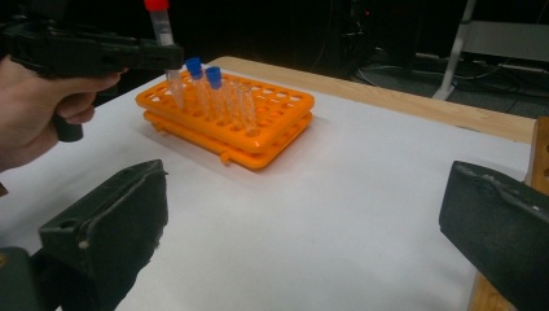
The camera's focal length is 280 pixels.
Q1. Point [250, 138] is how far from the camera?
A1. About 12.0 inches.

Q2. what is distance between point [95, 51] and point [323, 56]
A2. I'd say 59.4 inches.

Q3. Point [336, 160] is how far from the camera?
A3. 13.2 inches.

Q4. When you look at this picture and think about how far things are from the camera, which would you say is nearer, point [422, 57] or point [253, 235]?
A4. Point [253, 235] is closest.

